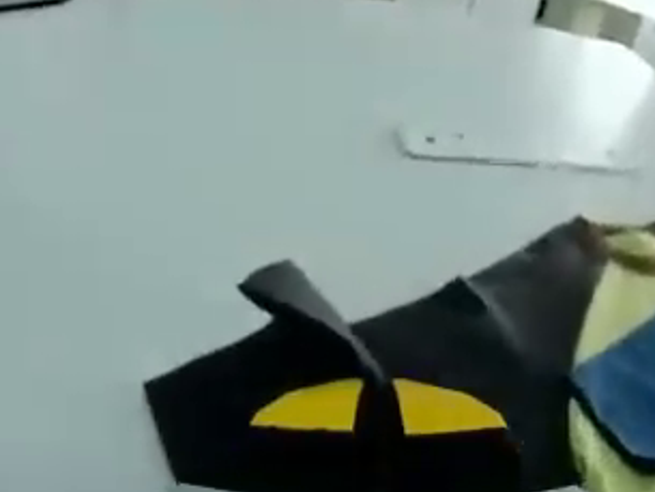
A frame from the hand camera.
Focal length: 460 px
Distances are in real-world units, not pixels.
> How far is the spot at pixel (303, 108) away from the spot at pixel (572, 430)?
Between the spot at pixel (303, 108) and the spot at pixel (572, 430), the distance is 0.356 m.
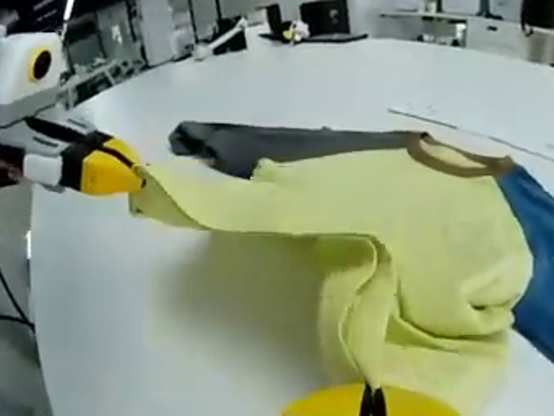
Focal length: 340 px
> How far is the spot at pixel (491, 77) away from the spot at pixel (168, 8)?
Between the spot at pixel (491, 77) and the spot at pixel (168, 8), the distance is 6.302 m.
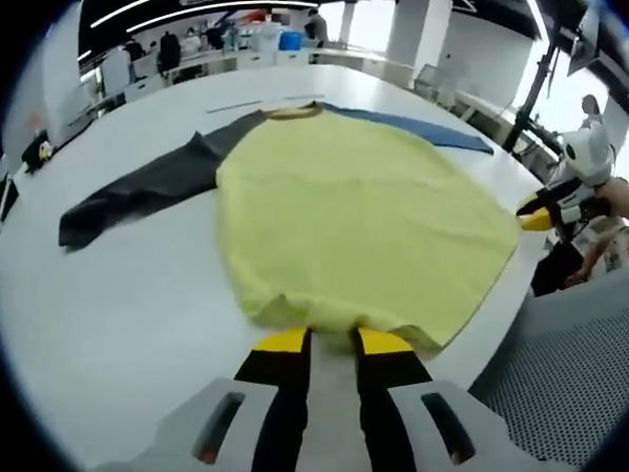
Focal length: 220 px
> How far is the spot at pixel (159, 169) away from the spot at pixel (270, 114)?
Between the spot at pixel (159, 169) and the spot at pixel (270, 114), the distance is 0.219 m.
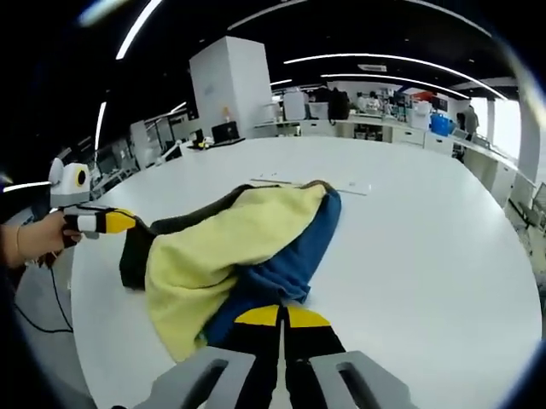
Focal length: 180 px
> How far is the spot at pixel (180, 196) away from the spot at pixel (217, 90)?
Between the spot at pixel (180, 196) and the spot at pixel (217, 90), the distance is 2.928 m.
